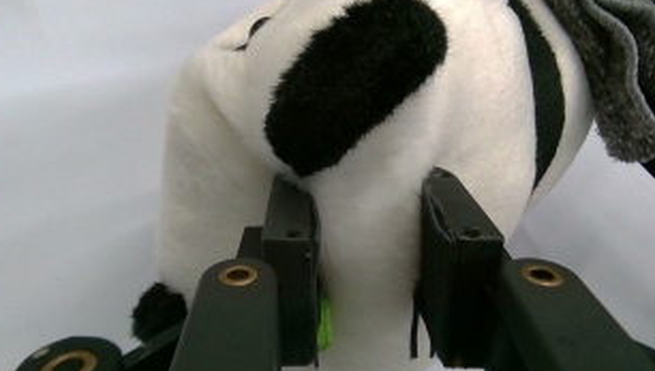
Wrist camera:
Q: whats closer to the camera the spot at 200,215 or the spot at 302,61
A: The spot at 302,61.
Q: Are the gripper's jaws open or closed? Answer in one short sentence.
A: The gripper's jaws are open.
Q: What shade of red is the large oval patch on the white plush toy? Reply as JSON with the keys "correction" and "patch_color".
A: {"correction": "The large oval patch is not red.", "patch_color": "black"}
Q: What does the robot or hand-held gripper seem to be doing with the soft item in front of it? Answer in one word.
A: Grasping
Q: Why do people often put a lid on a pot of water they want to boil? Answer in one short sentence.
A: The lid traps heat, so the water boils faster.
